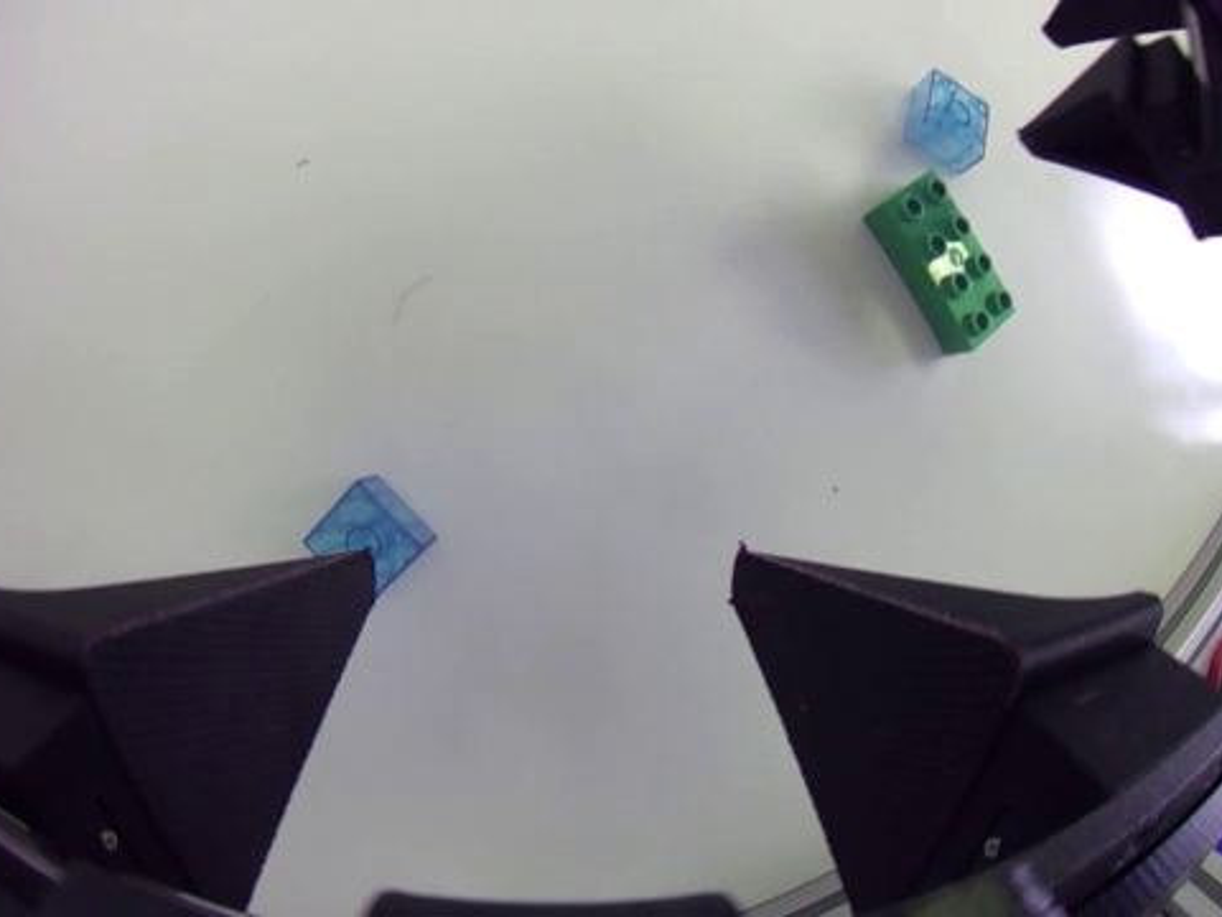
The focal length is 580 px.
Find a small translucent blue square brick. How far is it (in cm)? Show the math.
Pixel: (367, 523)
Edge pixels: (336, 504), (401, 569)
Size in pixels = √((401 − 336)² + (569 − 504)²) = 92 px
Real size ≈ 3.0 cm
Distance = focal length × real size / size in pixels = 580 × 3.0 / 92 = 18.9 cm
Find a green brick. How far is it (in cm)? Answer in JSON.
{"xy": [917, 225], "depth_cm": 16.7}
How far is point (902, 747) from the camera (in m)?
0.05
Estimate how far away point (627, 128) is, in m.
0.19
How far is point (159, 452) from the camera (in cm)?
20.7
